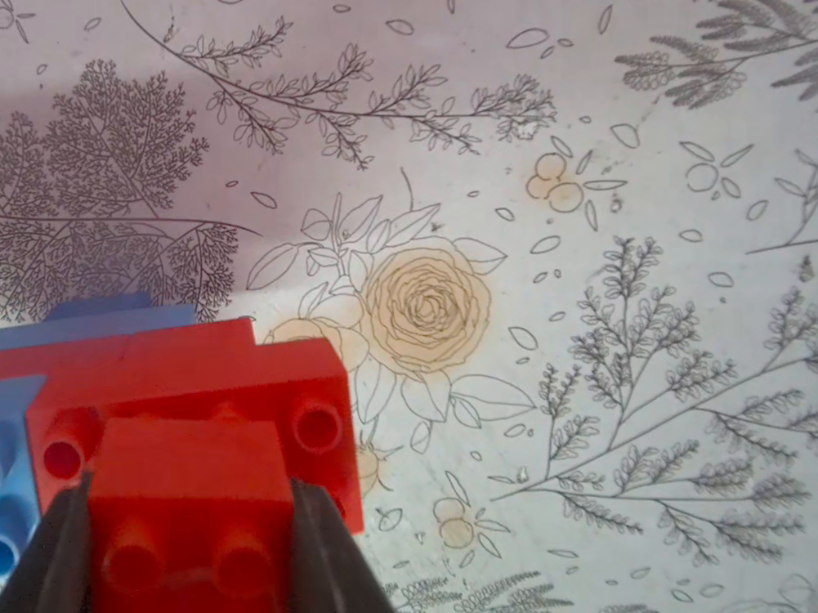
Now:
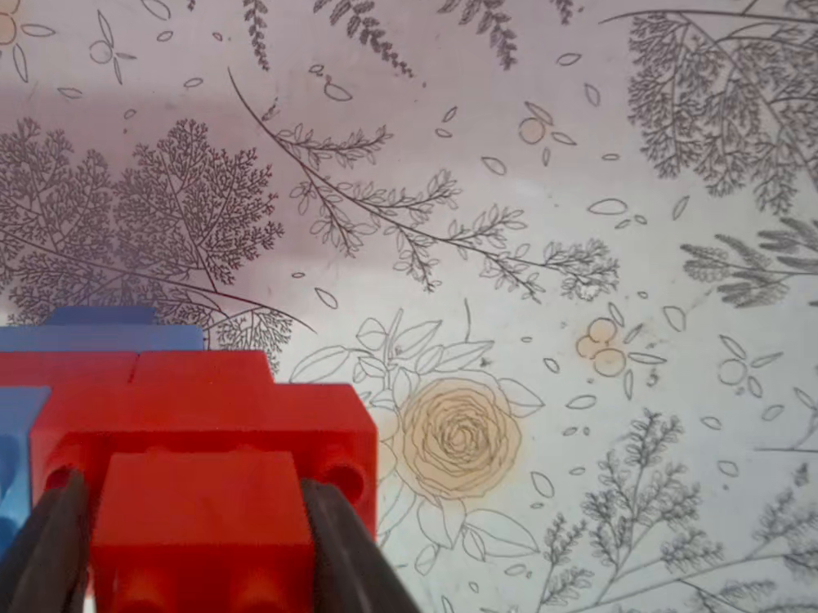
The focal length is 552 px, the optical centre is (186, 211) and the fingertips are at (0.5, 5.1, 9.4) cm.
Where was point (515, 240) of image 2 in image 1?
[438, 97]
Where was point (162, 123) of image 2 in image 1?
[72, 69]
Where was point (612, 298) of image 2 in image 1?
[553, 131]
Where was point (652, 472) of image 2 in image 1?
[638, 301]
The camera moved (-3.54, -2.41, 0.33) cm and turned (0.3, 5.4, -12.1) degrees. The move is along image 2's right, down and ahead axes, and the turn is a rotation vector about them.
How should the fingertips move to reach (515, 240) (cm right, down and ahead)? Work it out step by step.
Same point in image 1: (438, 97)
Lens distortion: small
With the camera's turn undone = (438, 97) rotated by (-0.3, -5.4, 12.1) degrees = (395, 152)
Shift in x = 395 - 515 = -120 px
Pixels from centre = 395 - 186 = 209 px
Depth = (focal length * move right - pixels from centre * move ahead) / shift = (552 * (-3.54) - 209 * 0.33) / (-120) = (-1954.08 - 68.97) / (-120) = -2023.05 / (-120) = 16.9 cm
Right of the camera = (x - centre x) * depth / focal length = (515 - 186) * 16.9 / 552 = 10.1 cm
Down from the camera = (y - centre y) * depth / focal length = (240 - 211) * 16.9 / 552 = 0.9 cm
From the fingertips = (right, down, depth) - fingertips = (10.1, 0.9, 16.9) - (0.5, 5.1, 9.4) = (9.6, -4.2, 7.5) cm
Would the fingertips close on that exact spot? no
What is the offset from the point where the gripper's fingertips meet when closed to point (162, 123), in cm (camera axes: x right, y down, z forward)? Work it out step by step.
Same point in image 1: (72, 69)
Lens distortion: small
With the camera's turn undone = (72, 69) rotated by (-0.3, -5.4, 12.1) degrees = (50, 42)
Shift in x = 50 - 162 = -112 px
Pixels from centre = 50 - 186 = -136 px
Depth = (focal length * move right - pixels from centre * move ahead) / shift = (552 * (-3.54) - (-136) * 0.33) / (-112) = (-1954.08 - (-44.88)) / (-112) = -1909.2 / (-112) = 17.0 cm
Right of the camera = (x - centre x) * depth / focal length = (162 - 186) * 17.0 / 552 = -0.7 cm
Down from the camera = (y - centre y) * depth / focal length = (123 - 211) * 17.0 / 552 = -2.7 cm
From the fingertips = (right, down, depth) - fingertips = (-0.7, -2.7, 17.0) - (0.5, 5.1, 9.4) = (-1.2, -7.8, 7.6) cm
Would the fingertips close on that exact spot? no
